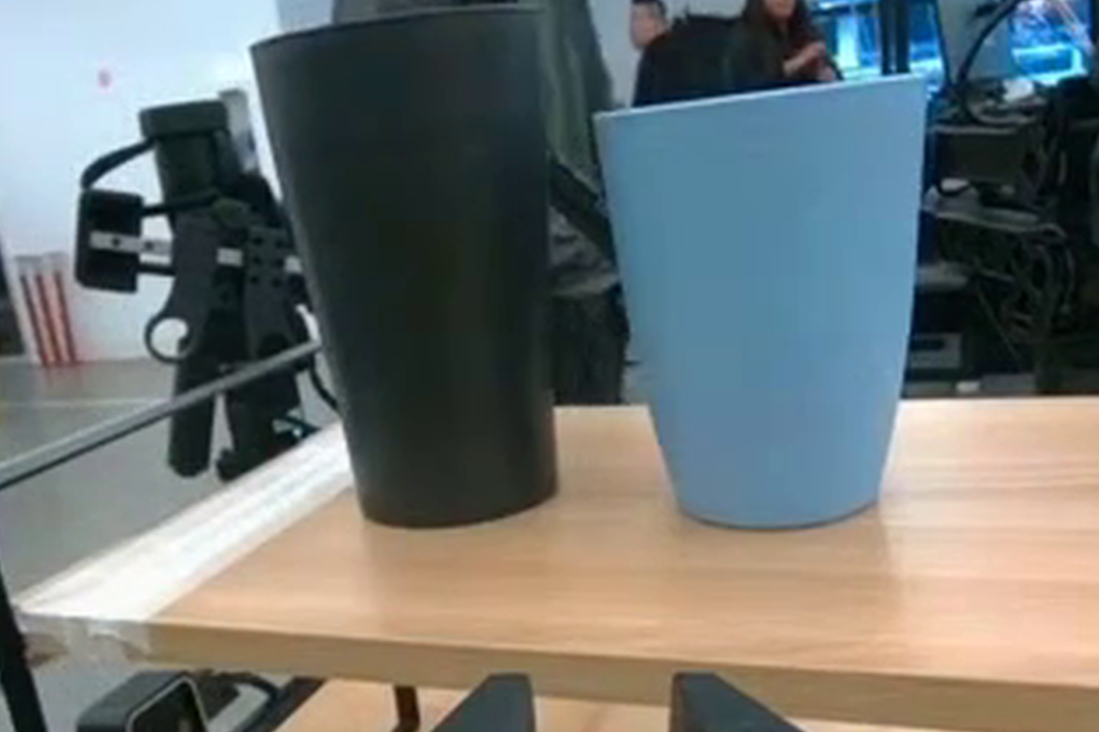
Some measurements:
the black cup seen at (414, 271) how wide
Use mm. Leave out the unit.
63
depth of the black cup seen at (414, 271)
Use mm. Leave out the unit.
283
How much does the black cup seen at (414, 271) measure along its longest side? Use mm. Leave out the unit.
127
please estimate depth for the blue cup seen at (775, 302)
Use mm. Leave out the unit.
254
